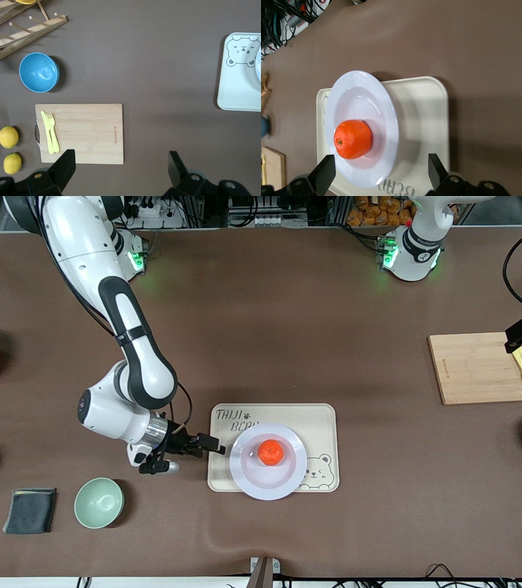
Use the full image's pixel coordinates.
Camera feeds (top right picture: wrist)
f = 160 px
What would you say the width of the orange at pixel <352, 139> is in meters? around 0.069 m
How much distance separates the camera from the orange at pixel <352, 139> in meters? around 0.276 m
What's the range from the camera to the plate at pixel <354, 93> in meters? around 0.333 m
